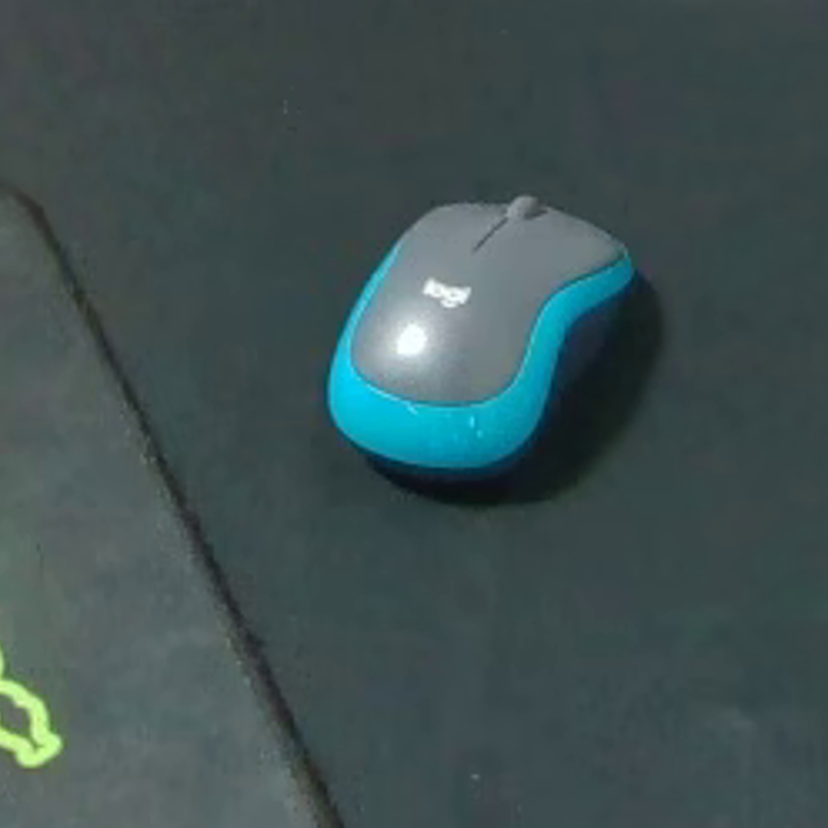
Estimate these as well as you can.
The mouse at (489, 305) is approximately 5.7 centimetres in width.
